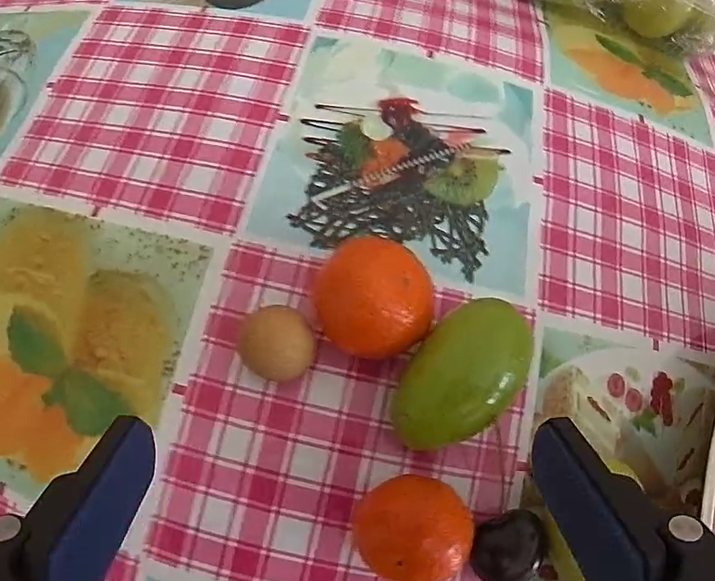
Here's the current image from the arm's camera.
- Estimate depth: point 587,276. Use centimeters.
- roughly 20.4 cm
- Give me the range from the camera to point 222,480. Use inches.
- roughly 6.3 in
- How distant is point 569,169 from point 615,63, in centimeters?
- roughly 10.1 cm
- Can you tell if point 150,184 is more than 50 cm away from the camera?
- no
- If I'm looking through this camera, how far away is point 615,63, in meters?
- roughly 0.257 m
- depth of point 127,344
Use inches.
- roughly 6.8 in
